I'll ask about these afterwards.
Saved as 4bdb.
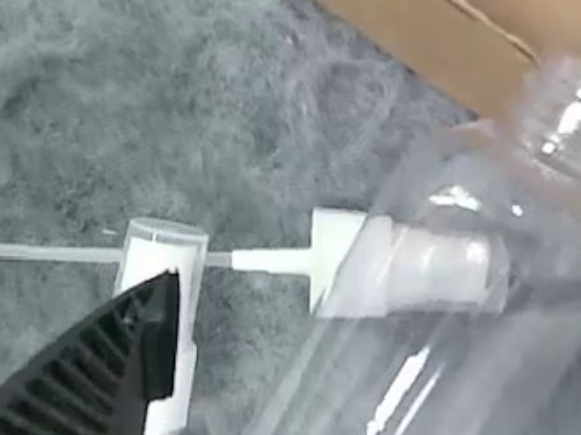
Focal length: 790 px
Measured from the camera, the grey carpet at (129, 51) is 18.9 cm away.
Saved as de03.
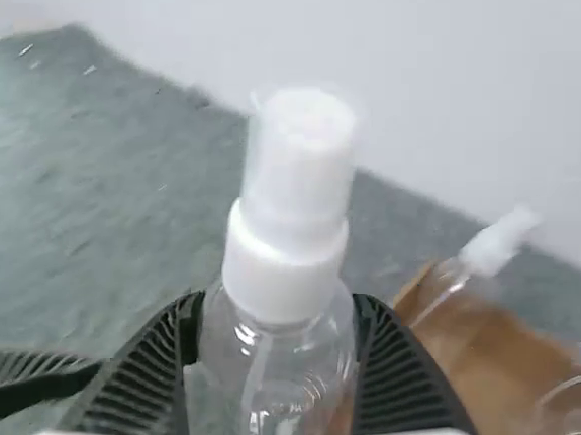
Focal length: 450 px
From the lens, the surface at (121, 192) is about 40.4 cm away.
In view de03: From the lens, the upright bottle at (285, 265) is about 10.6 cm away.
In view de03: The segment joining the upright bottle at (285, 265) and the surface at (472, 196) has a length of 39.5 cm.
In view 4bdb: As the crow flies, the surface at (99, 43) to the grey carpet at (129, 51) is 0.8 cm.
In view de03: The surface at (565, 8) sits 33.2 cm from the camera.
